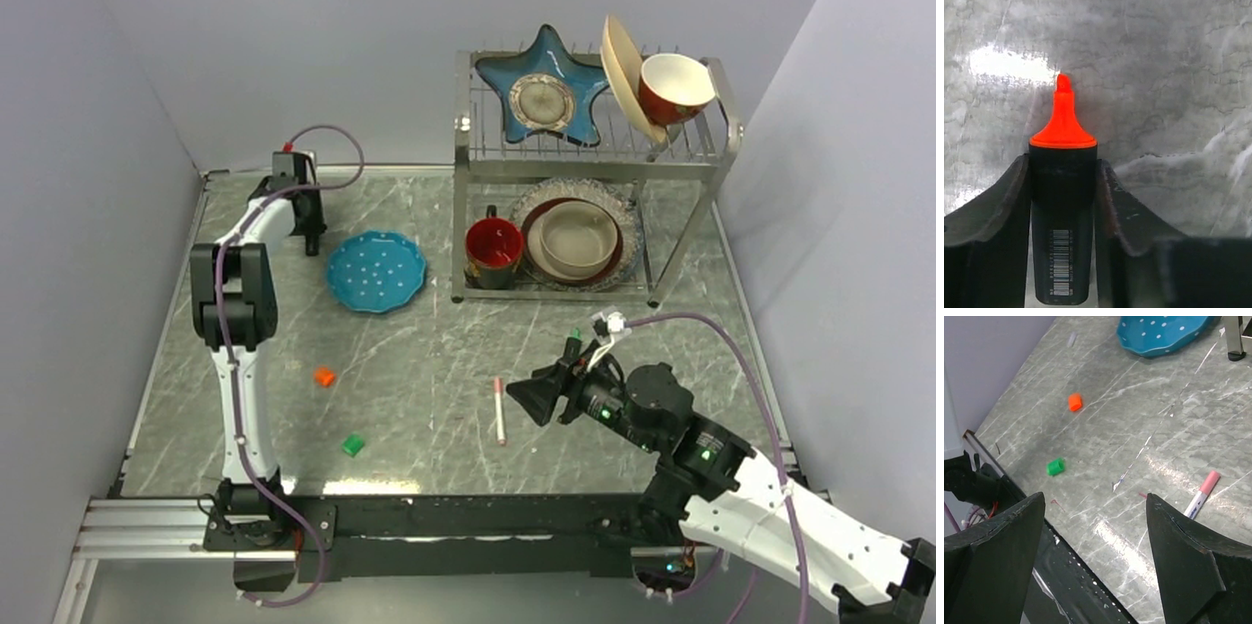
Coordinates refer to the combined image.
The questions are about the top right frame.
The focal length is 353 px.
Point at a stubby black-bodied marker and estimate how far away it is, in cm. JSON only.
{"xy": [1061, 222], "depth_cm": 14.0}
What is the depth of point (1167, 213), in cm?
15.7
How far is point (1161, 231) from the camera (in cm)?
7.7
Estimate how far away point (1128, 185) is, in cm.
15.4
